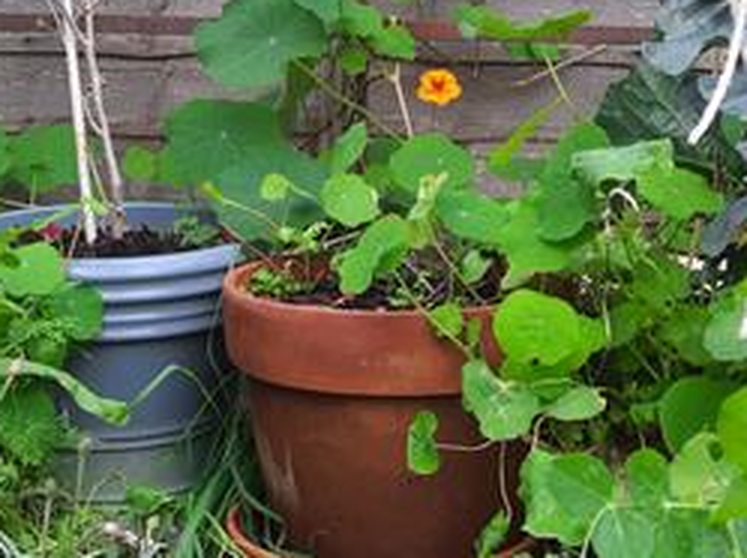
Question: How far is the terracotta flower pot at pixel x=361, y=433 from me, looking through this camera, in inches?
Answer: ~84.3 in

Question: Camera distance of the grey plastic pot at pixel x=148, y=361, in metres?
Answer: ~2.325 m

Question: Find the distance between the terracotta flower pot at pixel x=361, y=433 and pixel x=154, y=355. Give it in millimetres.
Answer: ~331 mm

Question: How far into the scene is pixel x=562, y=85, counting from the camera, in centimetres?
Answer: ~281.0 cm

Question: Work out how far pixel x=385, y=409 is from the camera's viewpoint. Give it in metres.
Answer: ~2.131 m

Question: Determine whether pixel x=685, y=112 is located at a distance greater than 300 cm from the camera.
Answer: no

